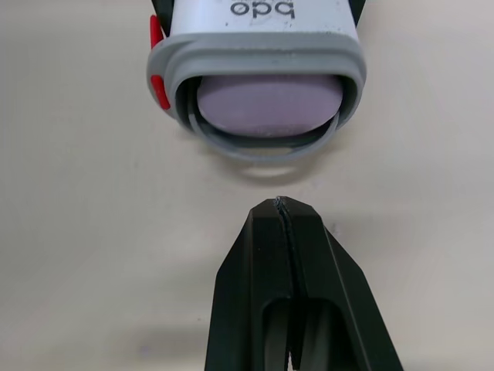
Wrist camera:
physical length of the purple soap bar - 4 cm
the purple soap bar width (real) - 2 cm
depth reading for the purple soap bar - 8 cm
